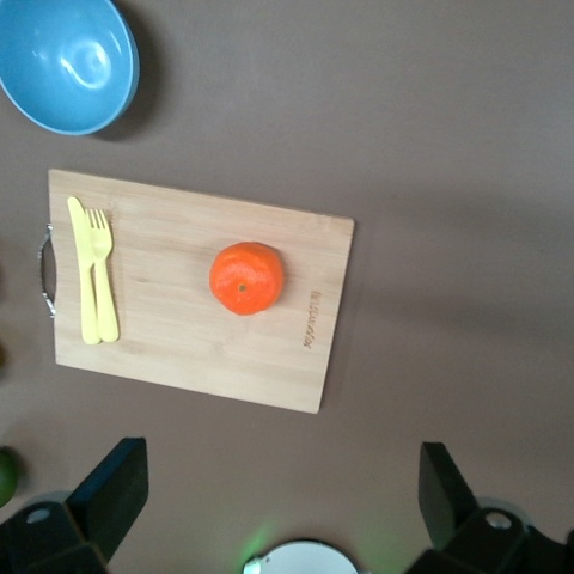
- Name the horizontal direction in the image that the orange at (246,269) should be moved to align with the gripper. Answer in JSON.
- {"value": "right"}
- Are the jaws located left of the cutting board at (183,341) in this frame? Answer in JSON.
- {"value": false}
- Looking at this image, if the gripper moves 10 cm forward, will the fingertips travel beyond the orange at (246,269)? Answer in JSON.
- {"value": false}
